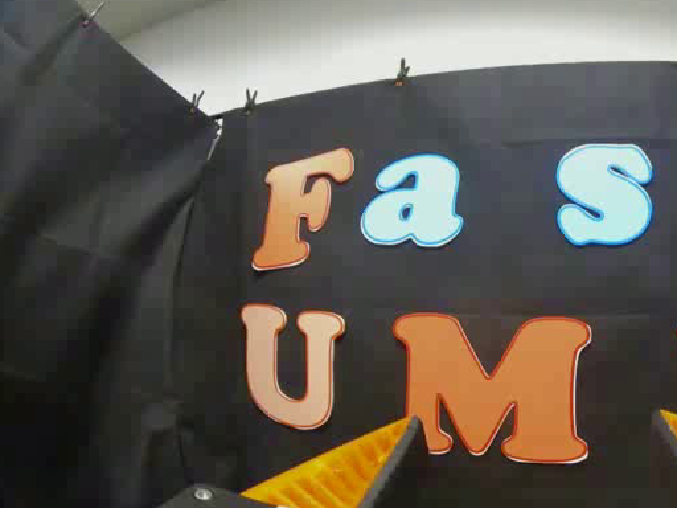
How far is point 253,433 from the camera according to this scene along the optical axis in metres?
1.00

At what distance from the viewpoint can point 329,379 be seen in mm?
875

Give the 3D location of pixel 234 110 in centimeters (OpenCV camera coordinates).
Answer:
(-43.0, -57.2, 151.6)

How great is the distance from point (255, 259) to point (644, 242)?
2.937 feet

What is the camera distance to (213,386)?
1.10 m

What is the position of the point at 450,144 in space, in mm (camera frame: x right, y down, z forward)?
(233, -275, 904)

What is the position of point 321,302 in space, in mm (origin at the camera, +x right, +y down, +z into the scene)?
(-40, 117, 945)

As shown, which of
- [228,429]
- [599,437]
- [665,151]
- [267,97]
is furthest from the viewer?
[267,97]

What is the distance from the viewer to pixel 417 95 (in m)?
1.03

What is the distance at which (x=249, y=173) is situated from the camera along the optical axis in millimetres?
1282

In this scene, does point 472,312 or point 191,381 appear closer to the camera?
point 472,312

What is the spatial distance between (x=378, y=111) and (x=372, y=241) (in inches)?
16.44

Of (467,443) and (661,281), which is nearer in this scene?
(661,281)

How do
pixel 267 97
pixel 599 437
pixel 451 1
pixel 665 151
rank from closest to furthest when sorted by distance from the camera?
pixel 599 437 < pixel 665 151 < pixel 267 97 < pixel 451 1

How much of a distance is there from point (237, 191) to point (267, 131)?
0.754ft

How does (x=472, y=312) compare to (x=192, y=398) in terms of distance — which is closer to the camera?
(x=472, y=312)

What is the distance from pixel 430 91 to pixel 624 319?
0.77 meters

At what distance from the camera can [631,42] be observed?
1.33 metres

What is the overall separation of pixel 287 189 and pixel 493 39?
121.3 centimetres

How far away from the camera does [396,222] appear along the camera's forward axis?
90.1cm

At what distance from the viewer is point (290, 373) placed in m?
0.95

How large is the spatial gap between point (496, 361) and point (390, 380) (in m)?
0.21

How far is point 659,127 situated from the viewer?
651 millimetres
